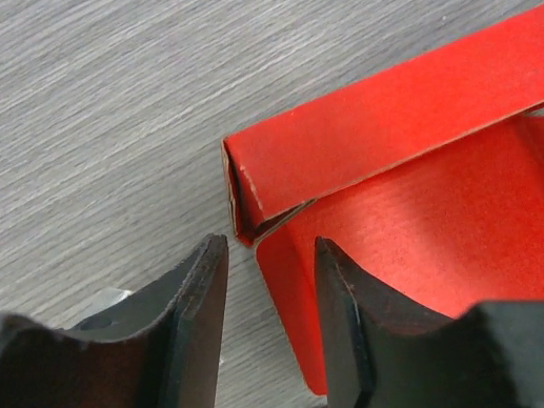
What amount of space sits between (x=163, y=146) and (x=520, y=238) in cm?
16.0

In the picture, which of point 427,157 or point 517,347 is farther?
point 427,157

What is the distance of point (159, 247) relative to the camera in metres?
0.18

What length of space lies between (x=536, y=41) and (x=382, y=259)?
10.2 cm

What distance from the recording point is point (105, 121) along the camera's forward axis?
0.19m

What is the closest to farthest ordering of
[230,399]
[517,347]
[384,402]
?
[517,347], [384,402], [230,399]

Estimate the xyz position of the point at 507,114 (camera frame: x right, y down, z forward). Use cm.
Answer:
(5.6, -2.1, 9.5)

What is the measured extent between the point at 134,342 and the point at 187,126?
145mm

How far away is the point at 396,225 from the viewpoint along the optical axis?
6.97 inches

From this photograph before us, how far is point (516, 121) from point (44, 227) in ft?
0.70

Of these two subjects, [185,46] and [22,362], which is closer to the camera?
[22,362]

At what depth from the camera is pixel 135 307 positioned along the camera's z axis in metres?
0.08

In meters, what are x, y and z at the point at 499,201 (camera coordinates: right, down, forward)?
(0.098, -0.001, 0.175)

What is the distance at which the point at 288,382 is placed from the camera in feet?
0.57

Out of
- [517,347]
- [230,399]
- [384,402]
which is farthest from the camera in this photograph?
[230,399]

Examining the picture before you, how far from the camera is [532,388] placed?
0.03 meters

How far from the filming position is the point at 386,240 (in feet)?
0.58

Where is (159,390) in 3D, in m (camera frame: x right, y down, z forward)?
(-0.017, 0.029, 0.064)

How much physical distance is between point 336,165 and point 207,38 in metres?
0.12

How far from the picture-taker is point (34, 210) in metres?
0.19

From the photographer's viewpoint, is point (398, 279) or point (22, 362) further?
point (398, 279)

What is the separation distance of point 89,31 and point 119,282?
11.8cm

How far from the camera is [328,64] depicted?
0.609 feet
